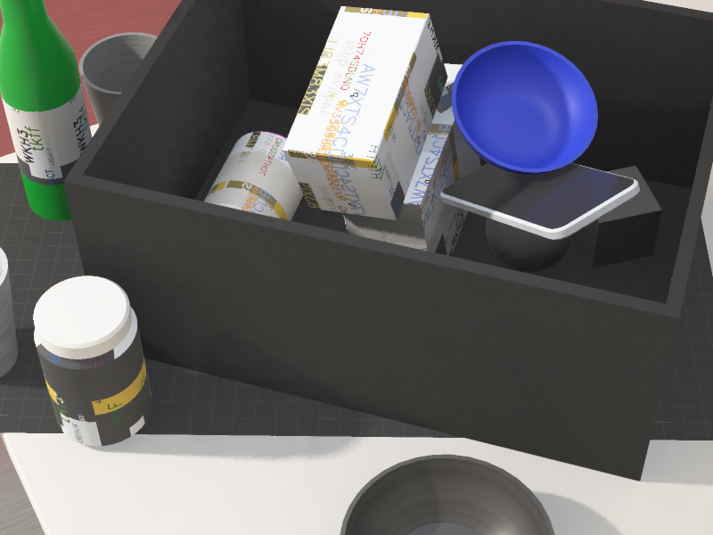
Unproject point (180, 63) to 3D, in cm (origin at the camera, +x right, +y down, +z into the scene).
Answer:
(-13.1, -15.1, 105.6)

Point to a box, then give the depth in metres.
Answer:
[367,112], 0.961 metres

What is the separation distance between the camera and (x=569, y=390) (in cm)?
92.0

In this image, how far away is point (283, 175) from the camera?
108.7cm

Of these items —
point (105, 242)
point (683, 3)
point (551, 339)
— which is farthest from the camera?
point (683, 3)

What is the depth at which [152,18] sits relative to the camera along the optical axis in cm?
249.5

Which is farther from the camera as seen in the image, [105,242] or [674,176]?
[674,176]

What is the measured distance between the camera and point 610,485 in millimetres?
965

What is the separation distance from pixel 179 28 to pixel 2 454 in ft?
3.25

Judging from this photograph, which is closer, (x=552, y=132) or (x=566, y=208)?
(x=566, y=208)

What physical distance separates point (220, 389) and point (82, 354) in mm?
138

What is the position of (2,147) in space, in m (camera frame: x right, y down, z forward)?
(-0.566, -0.191, 2.273)

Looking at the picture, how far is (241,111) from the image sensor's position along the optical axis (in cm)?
121.9

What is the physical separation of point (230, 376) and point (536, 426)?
22.4 cm

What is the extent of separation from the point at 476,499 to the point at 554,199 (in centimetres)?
20.7

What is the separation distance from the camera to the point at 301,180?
0.99 metres

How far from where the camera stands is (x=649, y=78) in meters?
1.09

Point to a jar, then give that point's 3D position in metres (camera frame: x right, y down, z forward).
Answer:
[93, 360], at (-0.171, 0.060, 0.922)

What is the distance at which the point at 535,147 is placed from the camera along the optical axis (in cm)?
102.6
